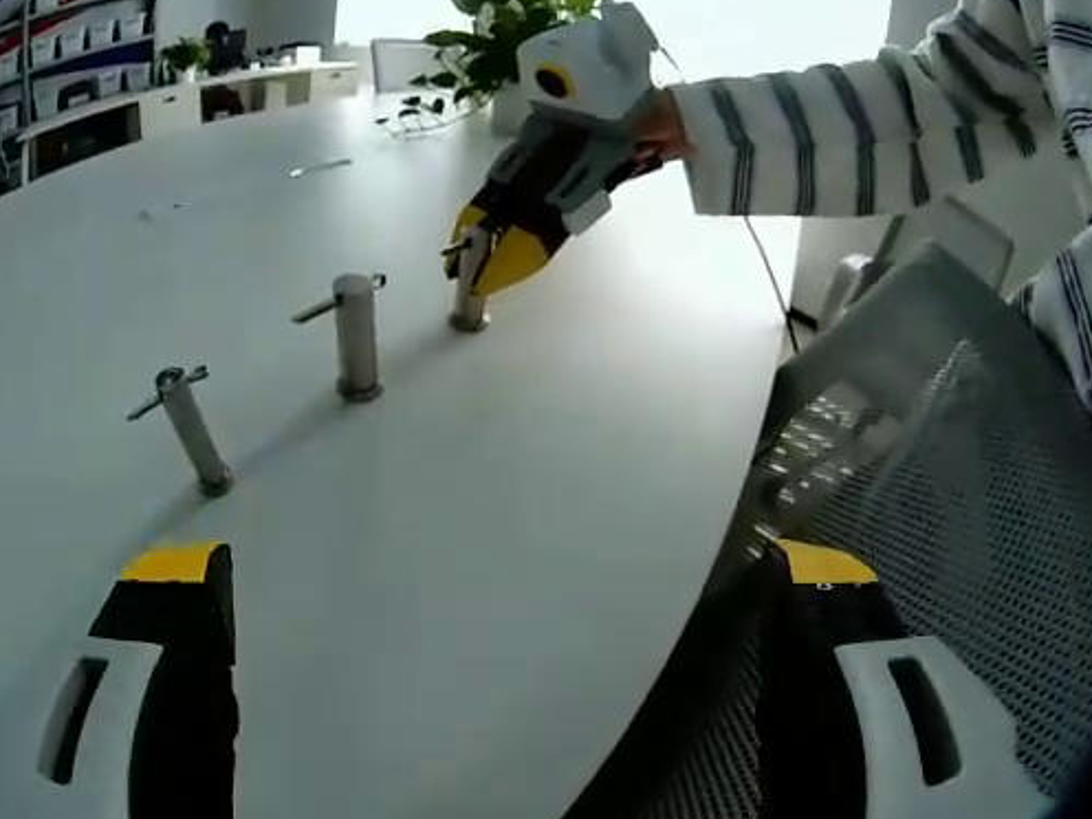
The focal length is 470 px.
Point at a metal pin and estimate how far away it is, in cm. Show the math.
Position in the image: (467, 315)
Opposite edges: (468, 331), (471, 228)
Apparent size = sqrt((471 - 468)^2 + (331 - 228)^2) = 103 px
True size: about 6.7 cm
Distance from the camera = focal length * true size / apparent size = 470 * 6.7 / 103 = 30.6 cm
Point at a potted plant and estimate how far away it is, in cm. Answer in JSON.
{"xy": [478, 56], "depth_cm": 77.0}
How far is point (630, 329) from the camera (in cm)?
33.1
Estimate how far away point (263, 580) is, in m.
0.154
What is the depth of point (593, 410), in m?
0.258
